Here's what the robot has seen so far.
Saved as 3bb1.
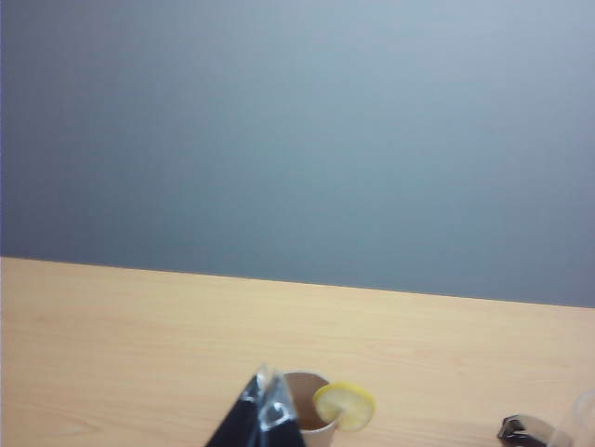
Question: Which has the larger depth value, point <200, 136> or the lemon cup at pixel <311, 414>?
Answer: Comparing the lemon cup at pixel <311, 414> and point <200, 136>, the more distant object is point <200, 136>.

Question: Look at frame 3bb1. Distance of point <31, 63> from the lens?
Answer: Point <31, 63> lies at roughly 80.1 centimeters from the camera.

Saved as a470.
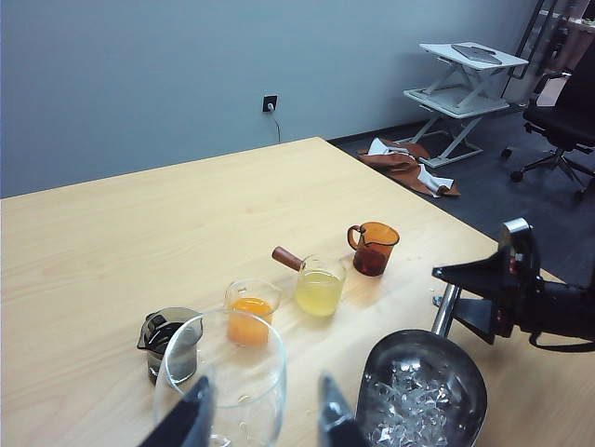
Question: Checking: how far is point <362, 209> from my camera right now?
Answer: The distance from the camera to point <362, 209> is 78.4 centimeters.

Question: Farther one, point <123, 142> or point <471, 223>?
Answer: Of point <123, 142> and point <471, 223>, the more remote from the camera is point <471, 223>.

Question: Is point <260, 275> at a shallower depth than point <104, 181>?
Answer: yes

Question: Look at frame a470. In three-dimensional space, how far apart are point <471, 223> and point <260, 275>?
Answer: Taking depth into account, point <471, 223> and point <260, 275> are 207.1 centimeters apart.

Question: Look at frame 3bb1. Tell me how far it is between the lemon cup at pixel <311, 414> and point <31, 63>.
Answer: distance from the lemon cup at pixel <311, 414> to point <31, 63> is roughly 81.7 centimeters

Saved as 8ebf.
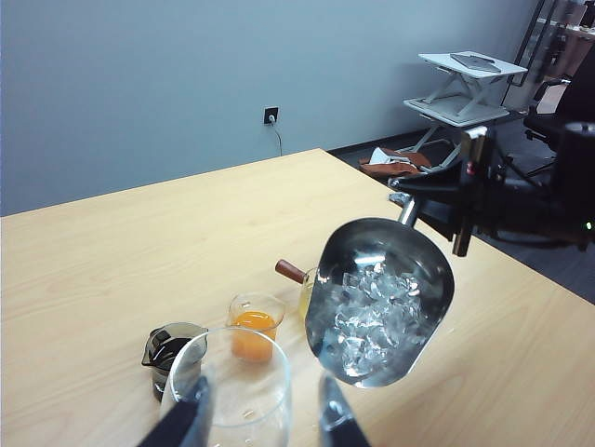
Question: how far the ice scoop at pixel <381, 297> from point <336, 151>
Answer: The distance from the ice scoop at pixel <381, 297> to point <336, 151> is 268.9 centimeters.

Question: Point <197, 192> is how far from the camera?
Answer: Point <197, 192> sits 77.6 centimeters from the camera.

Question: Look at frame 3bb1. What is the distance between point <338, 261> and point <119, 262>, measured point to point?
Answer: A straight line from point <338, 261> to point <119, 262> would be 48.0 centimeters long.

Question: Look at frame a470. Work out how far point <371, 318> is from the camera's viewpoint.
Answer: The depth at point <371, 318> is 55.6 centimeters.

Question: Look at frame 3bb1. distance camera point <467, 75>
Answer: Point <467, 75> has a depth from the camera of 74.2 centimeters.

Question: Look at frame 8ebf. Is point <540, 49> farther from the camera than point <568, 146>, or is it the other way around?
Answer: Depth comparison of point <540, 49> and point <568, 146>: the farther is point <540, 49>.

